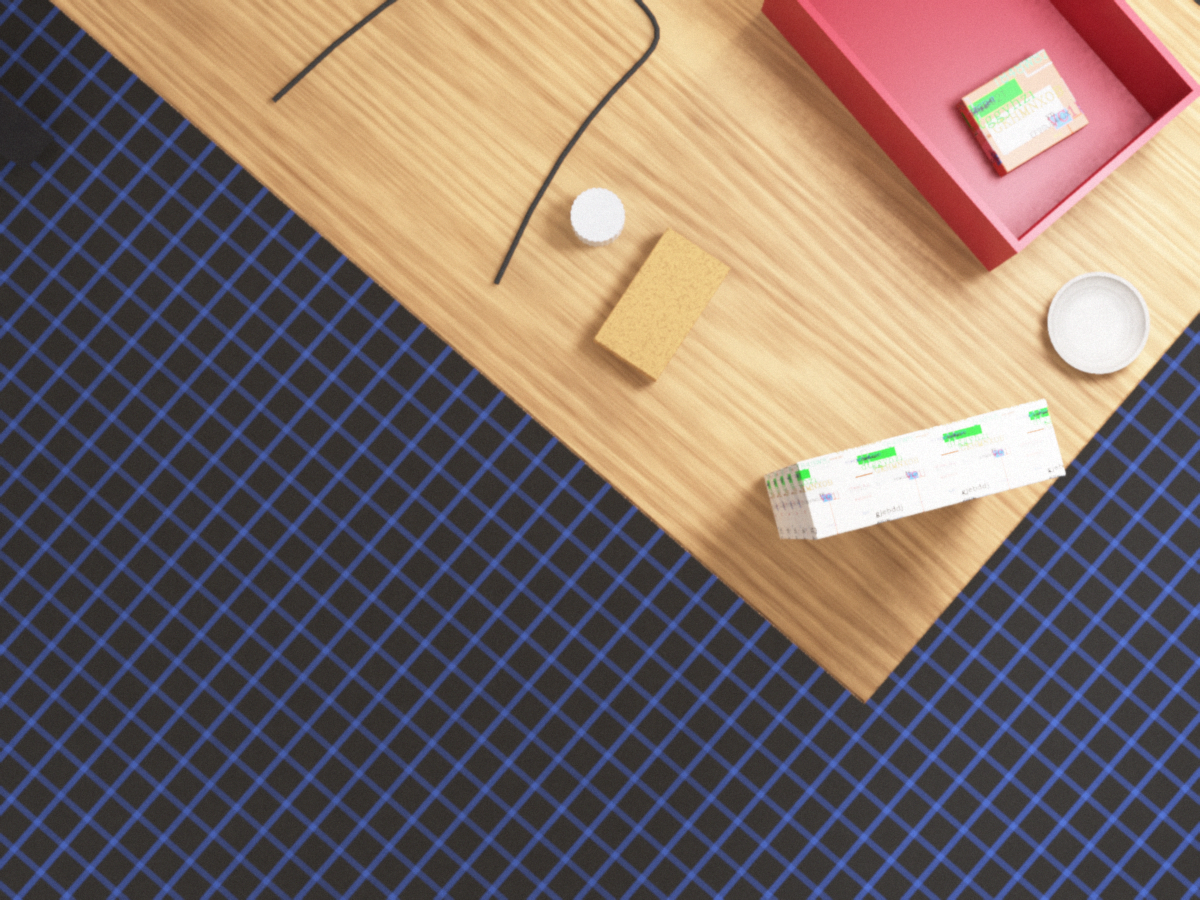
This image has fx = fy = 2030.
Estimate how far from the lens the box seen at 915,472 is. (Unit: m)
1.44
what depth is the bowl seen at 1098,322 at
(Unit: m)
1.74
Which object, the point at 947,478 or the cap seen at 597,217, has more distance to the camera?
cap seen at 597,217
